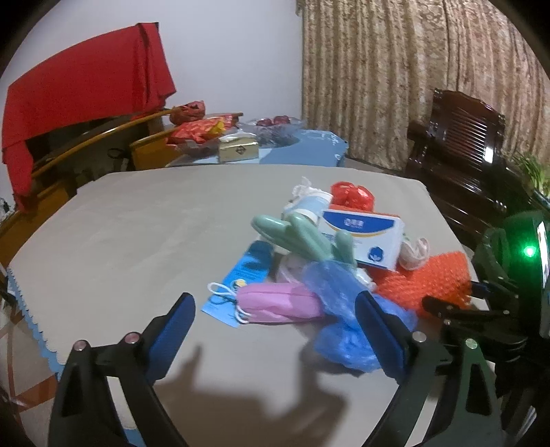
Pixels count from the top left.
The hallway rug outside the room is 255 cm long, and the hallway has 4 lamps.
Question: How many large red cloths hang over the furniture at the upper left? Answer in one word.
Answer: One

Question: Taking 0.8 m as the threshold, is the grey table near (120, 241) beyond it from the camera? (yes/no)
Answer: No.

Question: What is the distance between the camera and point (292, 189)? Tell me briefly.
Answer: Approximately 0.434 m.

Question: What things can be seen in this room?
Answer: There is a pale table with a pile of crumpled and folded items, a blue and white box, a blue-covered table, a dark chair, a red cloth and patterned curtains.

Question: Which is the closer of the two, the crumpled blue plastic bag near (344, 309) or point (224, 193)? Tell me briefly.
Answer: The closer one is the crumpled blue plastic bag near (344, 309).

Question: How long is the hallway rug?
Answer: The hallway rug is 255 cm long.

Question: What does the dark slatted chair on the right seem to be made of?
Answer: Dark wood

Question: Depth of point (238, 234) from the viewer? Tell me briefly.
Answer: Somewhere near 0.321 m.

